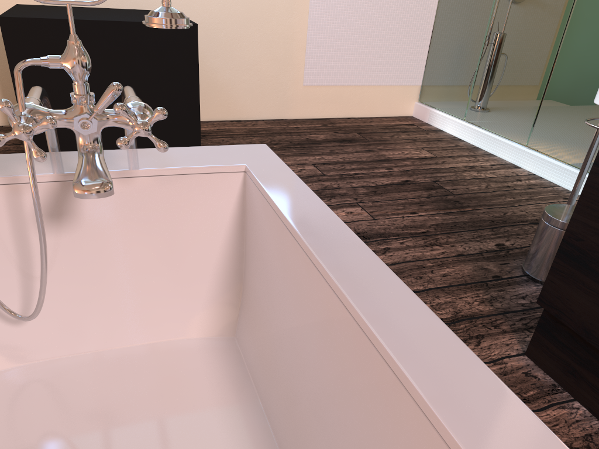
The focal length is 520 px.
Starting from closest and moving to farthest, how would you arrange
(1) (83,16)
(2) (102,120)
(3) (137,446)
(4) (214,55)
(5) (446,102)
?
(2) (102,120) < (3) (137,446) < (1) (83,16) < (4) (214,55) < (5) (446,102)

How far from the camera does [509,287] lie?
6.63 feet

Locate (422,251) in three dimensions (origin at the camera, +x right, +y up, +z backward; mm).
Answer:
(529, -28, -2239)

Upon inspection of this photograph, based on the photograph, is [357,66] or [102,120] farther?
[357,66]

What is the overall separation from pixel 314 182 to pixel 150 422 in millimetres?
2119

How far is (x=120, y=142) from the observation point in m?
0.76

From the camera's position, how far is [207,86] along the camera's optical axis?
12.6 ft

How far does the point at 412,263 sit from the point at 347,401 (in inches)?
59.2

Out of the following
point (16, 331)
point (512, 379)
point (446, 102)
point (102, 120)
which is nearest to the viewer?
point (102, 120)

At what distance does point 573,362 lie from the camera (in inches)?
58.1

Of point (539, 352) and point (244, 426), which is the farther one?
point (539, 352)

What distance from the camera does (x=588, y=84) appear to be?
9.55ft

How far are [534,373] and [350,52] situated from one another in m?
3.16

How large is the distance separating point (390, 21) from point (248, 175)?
11.5 ft

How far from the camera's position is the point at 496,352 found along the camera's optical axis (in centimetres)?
166

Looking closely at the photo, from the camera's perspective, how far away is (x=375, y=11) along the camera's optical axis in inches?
157

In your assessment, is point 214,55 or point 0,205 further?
point 214,55

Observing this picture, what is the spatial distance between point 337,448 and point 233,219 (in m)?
0.55

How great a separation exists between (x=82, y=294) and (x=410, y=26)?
12.6ft

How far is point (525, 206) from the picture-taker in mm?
2795

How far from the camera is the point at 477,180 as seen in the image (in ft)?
10.2

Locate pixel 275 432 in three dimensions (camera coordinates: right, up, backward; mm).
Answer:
(-44, -339, -935)

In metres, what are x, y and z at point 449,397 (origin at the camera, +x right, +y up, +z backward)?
(0.15, -0.15, -0.51)
